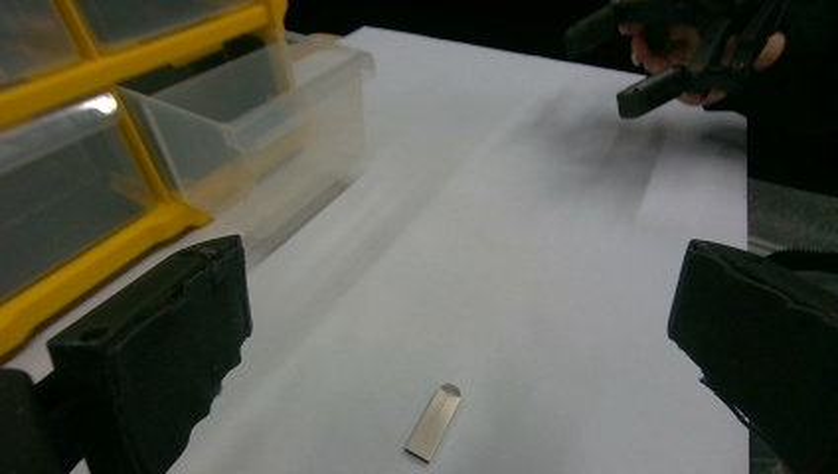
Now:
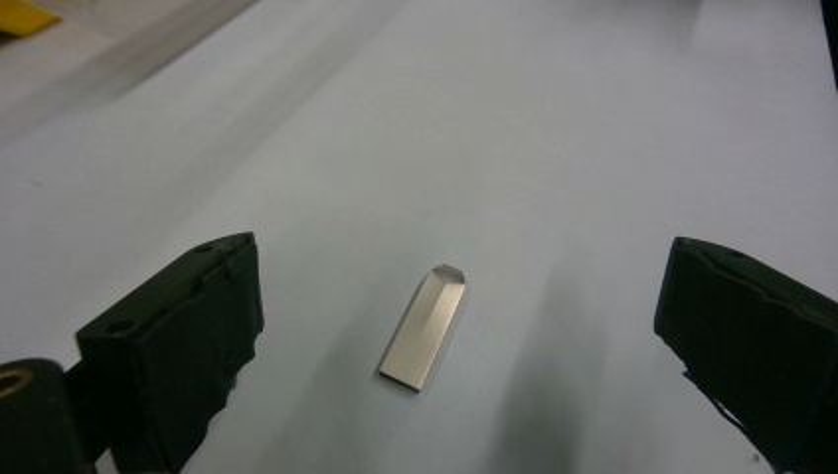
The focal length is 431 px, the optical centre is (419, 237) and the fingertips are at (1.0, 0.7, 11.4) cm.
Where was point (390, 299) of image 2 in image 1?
[414, 404]
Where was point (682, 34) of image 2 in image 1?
[634, 206]
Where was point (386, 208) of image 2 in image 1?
[415, 345]
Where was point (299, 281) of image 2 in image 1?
[359, 391]
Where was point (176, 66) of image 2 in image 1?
[288, 244]
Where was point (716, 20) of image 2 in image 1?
[660, 198]
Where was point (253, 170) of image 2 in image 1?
[334, 319]
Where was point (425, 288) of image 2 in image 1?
[436, 398]
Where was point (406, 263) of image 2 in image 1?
[425, 382]
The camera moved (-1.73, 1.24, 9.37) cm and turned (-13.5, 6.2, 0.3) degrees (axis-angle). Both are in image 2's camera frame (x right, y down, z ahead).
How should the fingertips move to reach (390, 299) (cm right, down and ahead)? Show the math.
Match in image 1: (414, 404)
Lens distortion: small
Without the rotation = (414, 404) rotated by (13.5, -6.2, -0.3) degrees = (369, 296)
Shift in x = 369 − 390 = -21 px
Pixels from centre = 369 − 419 = -50 px
Depth = (focal length × move right − pixels from centre × move ahead) ÷ shift = (431 × (-1.73) − (-50) × 9.37) ÷ (-21) = (-745.63 − (-468.5)) ÷ (-21) = -277.13 ÷ (-21) = 13.2 cm
Right of the camera = (x − centre x) × depth ÷ focal length = (390 − 419) × 13.2 ÷ 431 = -0.9 cm
Down from the camera = (y − centre y) × depth ÷ focal length = (299 − 237) × 13.2 ÷ 431 = 1.9 cm
From the fingertips = (right, down, depth) − fingertips = (-0.9, 1.9, 13.2) − (1.0, 0.7, 11.4) = (-1.9, 1.2, 1.8) cm
Would the fingertips close on that exact spot? maybe
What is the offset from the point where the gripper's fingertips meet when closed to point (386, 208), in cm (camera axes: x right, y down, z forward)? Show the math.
Match in image 1: (415, 345)
Lens distortion: small
Without the rotation = (415, 345) rotated by (13.5, -6.2, -0.3) degrees = (369, 242)
Shift in y = 242 − 208 = 34 px
Pixels from centre = 242 − 237 = 5 px
Depth = (focal length × move down − pixels from centre × move ahead) ÷ shift = (431 × 1.24 − 5 × 9.37) ÷ 34 = (534.44 − 46.85) ÷ 34 = 487.59 ÷ 34 = 14.3 cm
Right of the camera = (x − centre x) × depth ÷ focal length = (386 − 419) × 14.3 ÷ 431 = -1.1 cm
Down from the camera = (y − centre y) × depth ÷ focal length = (208 − 237) × 14.3 ÷ 431 = -1.0 cm
From the fingertips = (right, down, depth) − fingertips = (-1.1, -1.0, 14.3) − (1.0, 0.7, 11.4) = (-2.1, -1.7, 2.9) cm
Would the fingertips close on that exact spot? no
